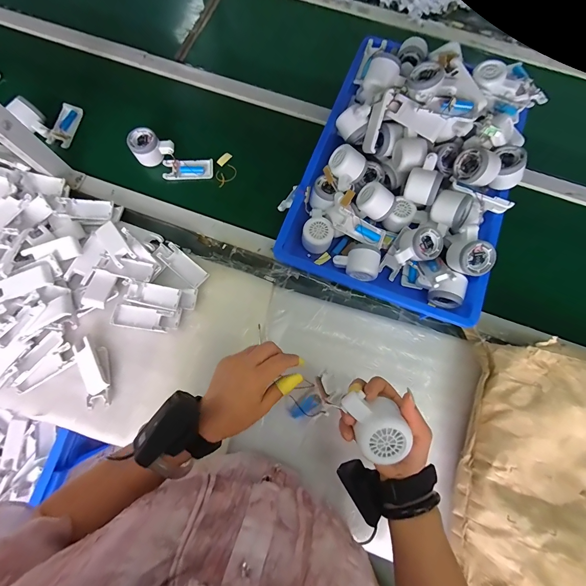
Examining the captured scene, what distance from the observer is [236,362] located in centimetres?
34.6

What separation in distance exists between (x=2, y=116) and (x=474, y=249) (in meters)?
0.79

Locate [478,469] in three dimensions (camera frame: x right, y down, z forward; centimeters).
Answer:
(28.3, 26.9, 46.4)

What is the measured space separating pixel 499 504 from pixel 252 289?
502 mm

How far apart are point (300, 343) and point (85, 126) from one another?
2.240ft

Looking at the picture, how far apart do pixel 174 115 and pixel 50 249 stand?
1.367ft

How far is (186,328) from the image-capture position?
1.796 feet

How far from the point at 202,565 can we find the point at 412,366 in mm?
434

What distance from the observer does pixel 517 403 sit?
0.46 metres

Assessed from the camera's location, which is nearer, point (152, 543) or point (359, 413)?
point (152, 543)

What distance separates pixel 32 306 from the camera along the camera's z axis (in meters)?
0.52

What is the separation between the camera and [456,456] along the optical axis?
0.49m

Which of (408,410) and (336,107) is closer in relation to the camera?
(408,410)

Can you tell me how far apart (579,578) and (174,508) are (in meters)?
0.52

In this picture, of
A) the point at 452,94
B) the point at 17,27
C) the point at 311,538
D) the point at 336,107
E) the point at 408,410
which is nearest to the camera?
the point at 311,538

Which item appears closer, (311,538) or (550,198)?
(311,538)

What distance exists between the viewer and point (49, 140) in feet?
2.12

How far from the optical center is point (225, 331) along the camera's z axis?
553 mm

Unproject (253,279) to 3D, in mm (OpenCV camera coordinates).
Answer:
(-75, -25, 580)

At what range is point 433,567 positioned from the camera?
31.8 cm

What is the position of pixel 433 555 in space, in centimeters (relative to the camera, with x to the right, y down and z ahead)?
(14.9, 27.8, 32.3)

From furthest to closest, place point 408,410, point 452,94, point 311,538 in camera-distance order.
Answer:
point 452,94
point 408,410
point 311,538

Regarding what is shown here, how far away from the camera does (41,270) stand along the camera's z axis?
0.53 meters
